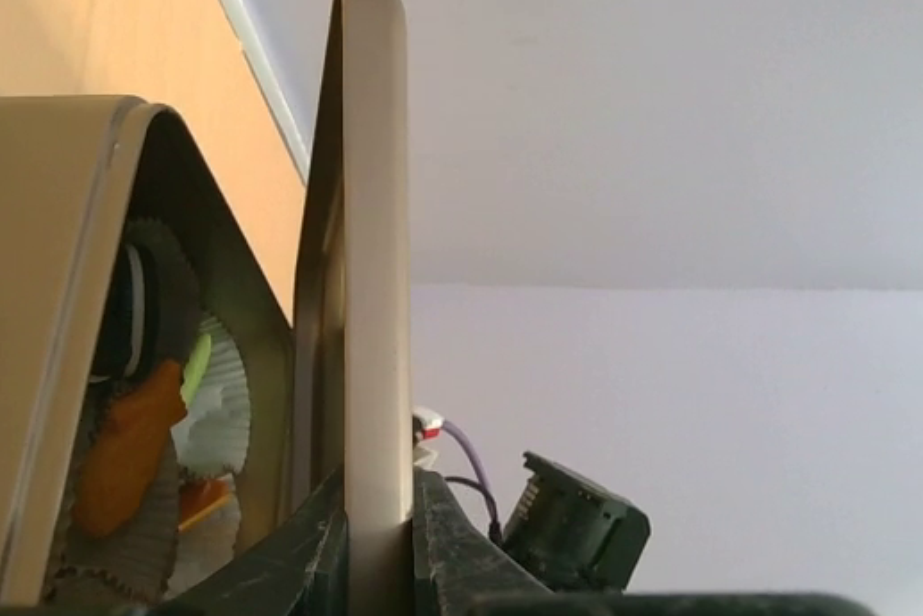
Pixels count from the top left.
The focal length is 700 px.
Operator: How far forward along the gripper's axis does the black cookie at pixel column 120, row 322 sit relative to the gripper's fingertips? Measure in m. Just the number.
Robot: 0.080
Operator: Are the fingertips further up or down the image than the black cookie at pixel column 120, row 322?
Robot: Down.
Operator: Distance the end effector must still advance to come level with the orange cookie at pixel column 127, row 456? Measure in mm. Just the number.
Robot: 53
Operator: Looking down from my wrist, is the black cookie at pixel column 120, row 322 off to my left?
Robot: Yep.
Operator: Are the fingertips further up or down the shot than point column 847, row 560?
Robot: Up.
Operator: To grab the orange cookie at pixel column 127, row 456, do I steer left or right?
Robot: left
